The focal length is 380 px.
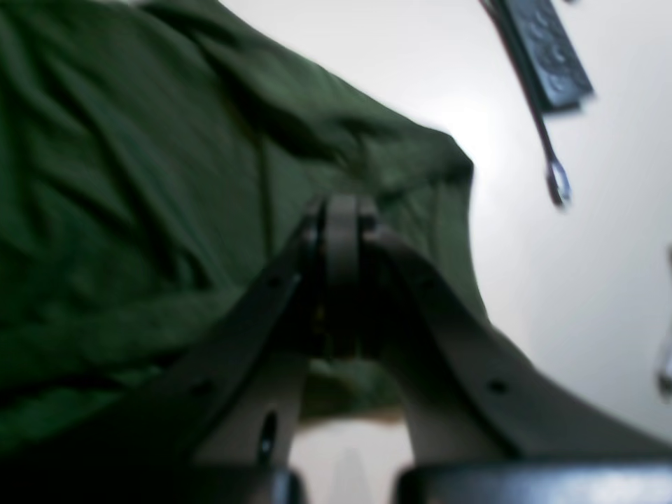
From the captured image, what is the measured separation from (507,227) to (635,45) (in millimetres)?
210

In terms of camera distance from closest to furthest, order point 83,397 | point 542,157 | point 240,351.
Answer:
point 240,351, point 83,397, point 542,157

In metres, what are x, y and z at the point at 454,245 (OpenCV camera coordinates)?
(0.077, -0.004, 0.246)

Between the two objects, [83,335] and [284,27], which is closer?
[83,335]

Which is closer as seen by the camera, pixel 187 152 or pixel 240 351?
pixel 240 351

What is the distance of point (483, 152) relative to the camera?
10.51 inches

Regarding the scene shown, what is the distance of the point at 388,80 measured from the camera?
278 millimetres

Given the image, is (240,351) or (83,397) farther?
(83,397)

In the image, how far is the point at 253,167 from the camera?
0.249 m

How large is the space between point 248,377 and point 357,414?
6.61 inches

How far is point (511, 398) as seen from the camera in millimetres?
53

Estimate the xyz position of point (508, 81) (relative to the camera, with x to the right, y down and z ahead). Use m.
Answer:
(0.132, -0.130, 0.286)

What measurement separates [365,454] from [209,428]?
181 mm

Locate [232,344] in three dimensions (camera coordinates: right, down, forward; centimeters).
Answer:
(-1.8, 1.6, 6.7)

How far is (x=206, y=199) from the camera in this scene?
24.1 cm

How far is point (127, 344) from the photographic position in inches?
8.23

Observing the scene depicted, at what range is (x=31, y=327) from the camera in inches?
8.37

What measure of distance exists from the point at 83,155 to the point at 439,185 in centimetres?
22.8

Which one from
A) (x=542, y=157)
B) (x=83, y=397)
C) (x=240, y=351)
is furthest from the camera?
(x=542, y=157)

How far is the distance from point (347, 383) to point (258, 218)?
11.2 centimetres

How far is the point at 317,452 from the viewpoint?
20.5 centimetres

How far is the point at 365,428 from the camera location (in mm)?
210

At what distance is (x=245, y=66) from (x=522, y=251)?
8.87 inches
